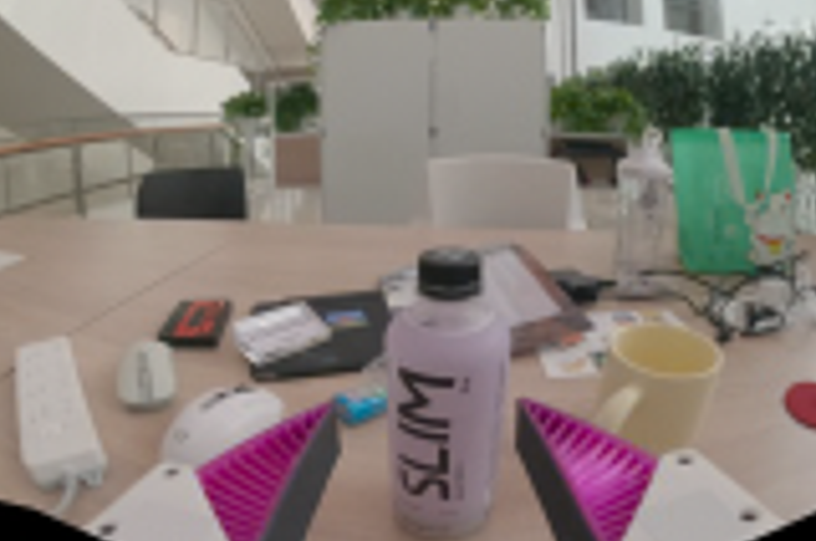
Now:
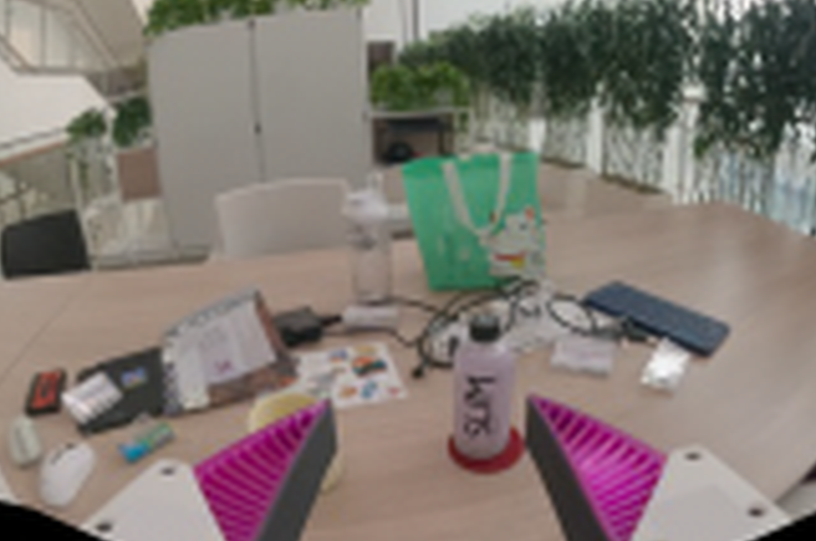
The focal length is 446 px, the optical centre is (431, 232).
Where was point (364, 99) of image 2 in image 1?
[544, 114]
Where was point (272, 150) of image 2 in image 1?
[444, 156]
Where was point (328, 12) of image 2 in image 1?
[509, 23]
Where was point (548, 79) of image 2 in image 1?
[715, 118]
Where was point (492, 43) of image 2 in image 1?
[660, 78]
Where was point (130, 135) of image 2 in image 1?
[292, 121]
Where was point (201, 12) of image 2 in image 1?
[377, 9]
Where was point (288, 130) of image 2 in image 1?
[462, 137]
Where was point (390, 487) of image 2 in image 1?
[756, 448]
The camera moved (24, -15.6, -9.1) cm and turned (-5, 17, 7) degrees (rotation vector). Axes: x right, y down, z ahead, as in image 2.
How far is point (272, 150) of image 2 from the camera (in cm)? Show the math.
Same point in image 1: (444, 156)
Lens distortion: too large to triangulate
Depth by eye ≈ 291.9 cm
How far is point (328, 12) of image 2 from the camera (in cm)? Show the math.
Same point in image 1: (509, 23)
Lens distortion: too large to triangulate
Depth by eye ≈ 275.9 cm
